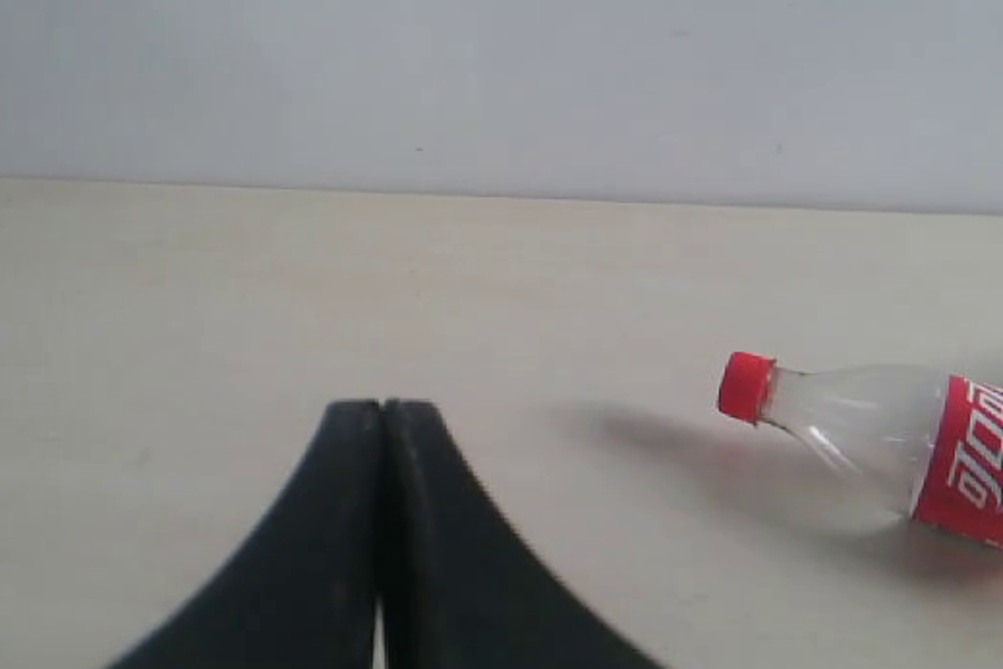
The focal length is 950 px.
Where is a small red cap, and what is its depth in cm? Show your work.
Location: (746, 374)
Opposite edges: (736, 419), (752, 355)
Apparent size = √((752 − 736)² + (419 − 355)²) = 66 px
Real size ≈ 2.8 cm
Distance from the camera = focal length × real size ÷ apparent size = 950 × 2.8 ÷ 66 = 40.3 cm
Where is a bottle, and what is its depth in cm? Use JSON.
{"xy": [915, 432], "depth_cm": 37.3}
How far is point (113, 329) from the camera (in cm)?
52.6
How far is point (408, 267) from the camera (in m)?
0.58
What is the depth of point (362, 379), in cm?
48.0
